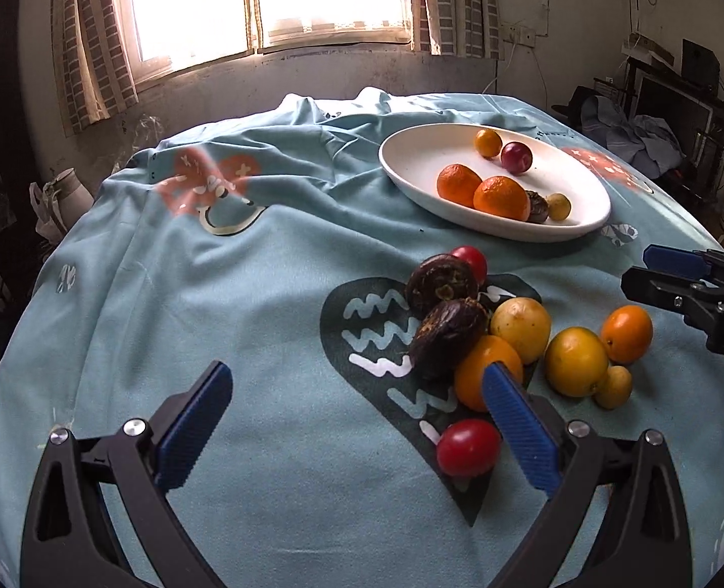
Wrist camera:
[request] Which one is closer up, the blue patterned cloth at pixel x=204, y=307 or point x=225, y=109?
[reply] the blue patterned cloth at pixel x=204, y=307
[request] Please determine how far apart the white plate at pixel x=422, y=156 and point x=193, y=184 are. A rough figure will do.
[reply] 11in
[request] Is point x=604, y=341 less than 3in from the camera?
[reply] no
